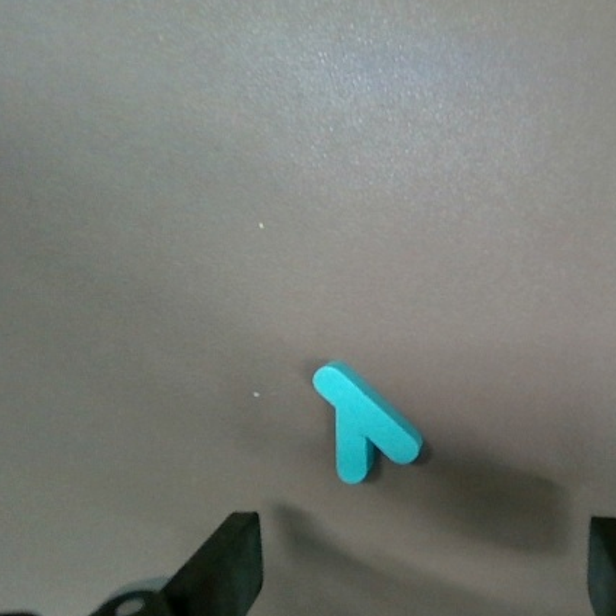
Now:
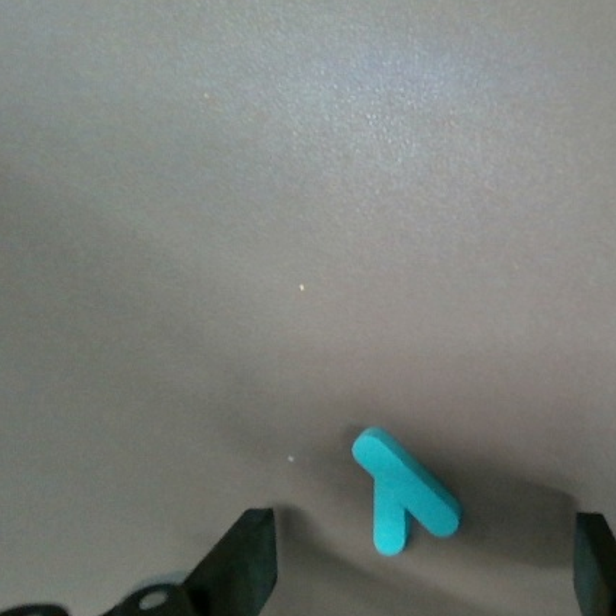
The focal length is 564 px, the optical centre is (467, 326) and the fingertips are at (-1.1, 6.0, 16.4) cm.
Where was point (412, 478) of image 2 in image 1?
[373, 409]
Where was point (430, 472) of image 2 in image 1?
[394, 407]
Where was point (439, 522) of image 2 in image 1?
[400, 449]
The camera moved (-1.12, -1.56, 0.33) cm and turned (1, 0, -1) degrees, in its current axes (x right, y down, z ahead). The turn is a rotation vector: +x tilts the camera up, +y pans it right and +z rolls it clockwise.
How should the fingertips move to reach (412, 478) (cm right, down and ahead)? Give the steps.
Match in image 1: (373, 409)
Lens distortion: small
Corrected for the turn = (373, 409) rotated by (-1, 0, 1) degrees = (371, 417)
Shift in y = 417 - 478 = -61 px
Pixels from centre = 417 - 326 = 91 px
Depth = (focal length * move down - pixels from centre * move ahead) / shift = (564 * (-1.56) - 91 * 0.33) / (-61) = (-879.84 - 30.03) / (-61) = -909.87 / (-61) = 14.9 cm
Right of the camera = (x - centre x) * depth / focal length = (412 - 467) * 14.9 / 564 = -1.5 cm
Down from the camera = (y - centre y) * depth / focal length = (478 - 326) * 14.9 / 564 = 4.0 cm
From the fingertips = (right, down, depth) - fingertips = (-1.5, 4.0, 14.9) - (-1.1, 6.0, 16.4) = (-0.4, -2.0, -1.5) cm
Is that point where the fingertips would close? no
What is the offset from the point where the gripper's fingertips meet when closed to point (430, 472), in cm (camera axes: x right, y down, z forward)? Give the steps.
Match in image 1: (394, 407)
Lens distortion: small
Corrected for the turn = (394, 407) rotated by (-1, 0, 1) degrees = (392, 416)
Shift in y = 416 - 472 = -56 px
Pixels from centre = 416 - 326 = 90 px
Depth = (focal length * move down - pixels from centre * move ahead) / shift = (564 * (-1.56) - 90 * 0.33) / (-56) = (-879.84 - 29.7) / (-56) = -909.54 / (-56) = 16.2 cm
Right of the camera = (x - centre x) * depth / focal length = (430 - 467) * 16.2 / 564 = -1.1 cm
Down from the camera = (y - centre y) * depth / focal length = (472 - 326) * 16.2 / 564 = 4.2 cm
From the fingertips = (right, down, depth) - fingertips = (-1.1, 4.2, 16.2) - (-1.1, 6.0, 16.4) = (0.0, -1.8, -0.2) cm
Is that point where the fingertips would close? maybe
